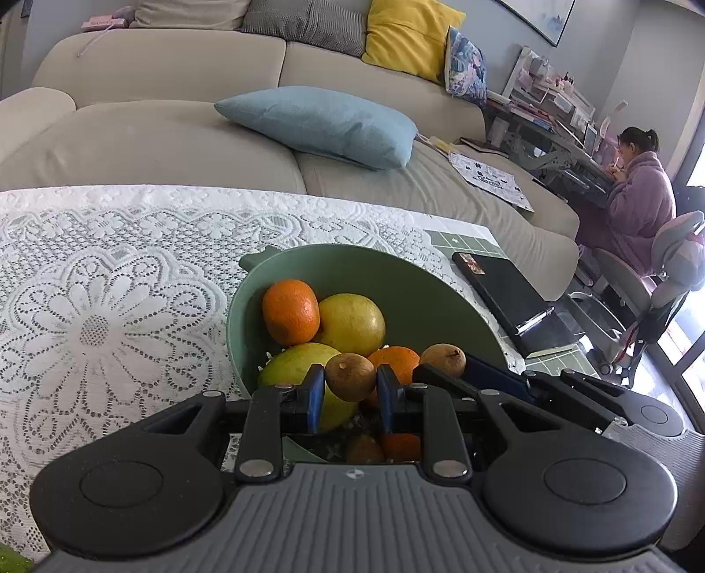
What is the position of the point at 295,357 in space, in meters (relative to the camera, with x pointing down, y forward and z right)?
(0.040, 0.202, -0.037)

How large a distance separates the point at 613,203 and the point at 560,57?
1.061 meters

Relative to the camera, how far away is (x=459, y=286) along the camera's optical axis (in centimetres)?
44.7

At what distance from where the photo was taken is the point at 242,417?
88 millimetres

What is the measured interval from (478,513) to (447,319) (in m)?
0.238

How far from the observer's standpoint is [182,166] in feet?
1.557

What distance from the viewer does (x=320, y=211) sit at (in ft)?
1.591

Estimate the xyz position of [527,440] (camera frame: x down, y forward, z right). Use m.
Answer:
(0.033, 0.062, 0.039)

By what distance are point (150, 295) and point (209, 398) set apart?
9.01 inches

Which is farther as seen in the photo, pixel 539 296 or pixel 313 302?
pixel 539 296

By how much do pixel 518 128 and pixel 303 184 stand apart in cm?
136.1

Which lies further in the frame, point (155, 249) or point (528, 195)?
point (528, 195)

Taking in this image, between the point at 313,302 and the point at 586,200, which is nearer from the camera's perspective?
the point at 313,302

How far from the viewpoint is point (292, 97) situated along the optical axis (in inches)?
25.05

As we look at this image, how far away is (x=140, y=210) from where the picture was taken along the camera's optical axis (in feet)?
1.155

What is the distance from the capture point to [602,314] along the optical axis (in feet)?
4.700

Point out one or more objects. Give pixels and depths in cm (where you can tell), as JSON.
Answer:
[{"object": "purple robe", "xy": [639, 199]}, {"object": "greenish fruit", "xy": [295, 366], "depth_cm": 19.7}, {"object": "white lace cloth", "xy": [97, 309]}, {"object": "small brown fruit", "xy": [351, 377], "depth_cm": 14.5}, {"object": "table", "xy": [467, 240], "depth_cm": 59.0}, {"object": "yellow fruit", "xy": [351, 324], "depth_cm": 24.2}]

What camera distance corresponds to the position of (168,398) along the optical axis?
204 mm
